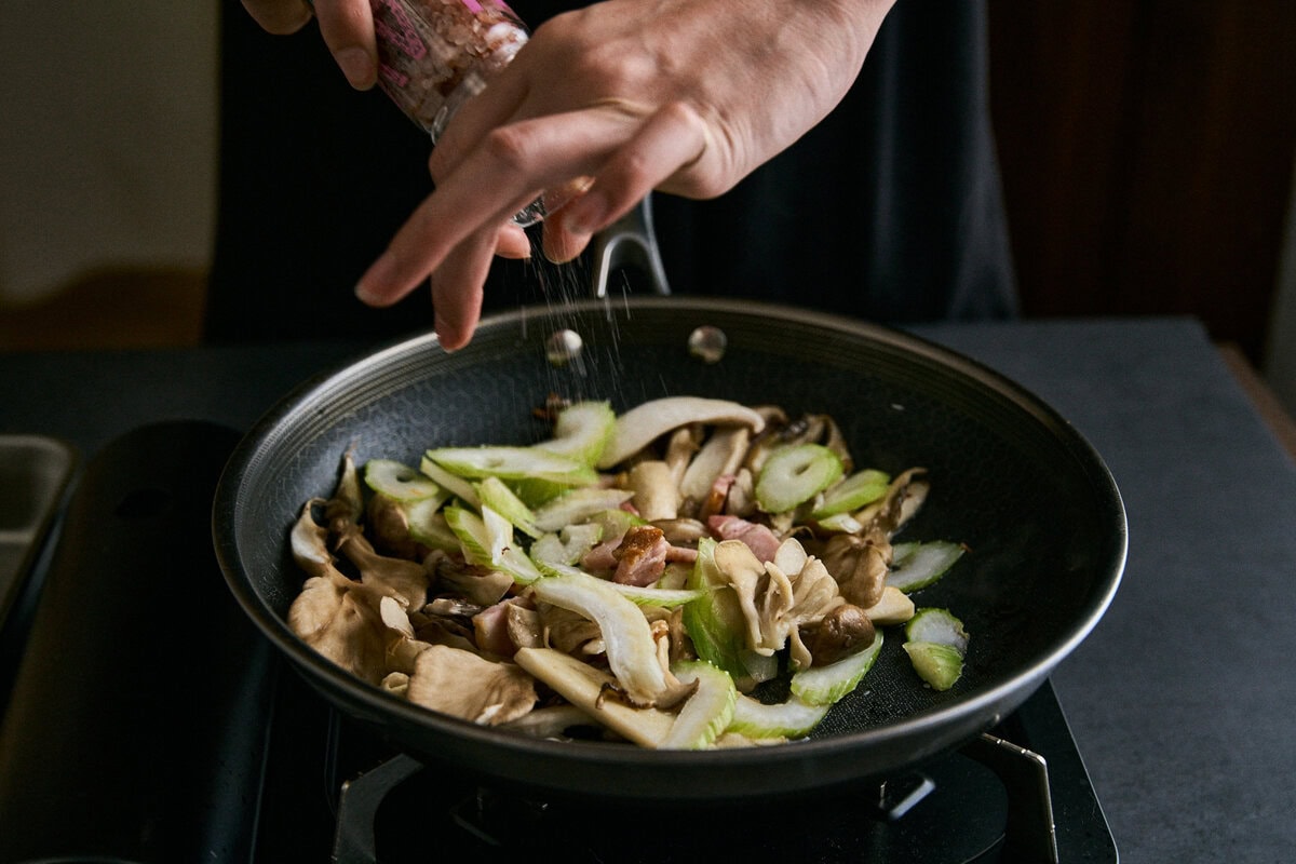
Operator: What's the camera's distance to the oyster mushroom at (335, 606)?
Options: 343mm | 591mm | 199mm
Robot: 591mm
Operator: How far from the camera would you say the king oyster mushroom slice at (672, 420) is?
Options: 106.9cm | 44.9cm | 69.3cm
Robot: 69.3cm
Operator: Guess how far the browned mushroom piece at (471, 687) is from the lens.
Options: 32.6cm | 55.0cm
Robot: 55.0cm
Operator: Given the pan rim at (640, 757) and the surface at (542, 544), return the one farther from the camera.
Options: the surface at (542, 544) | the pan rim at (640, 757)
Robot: the surface at (542, 544)
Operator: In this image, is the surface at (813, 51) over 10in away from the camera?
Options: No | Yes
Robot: Yes
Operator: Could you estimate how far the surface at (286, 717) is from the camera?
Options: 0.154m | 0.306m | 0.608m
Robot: 0.608m
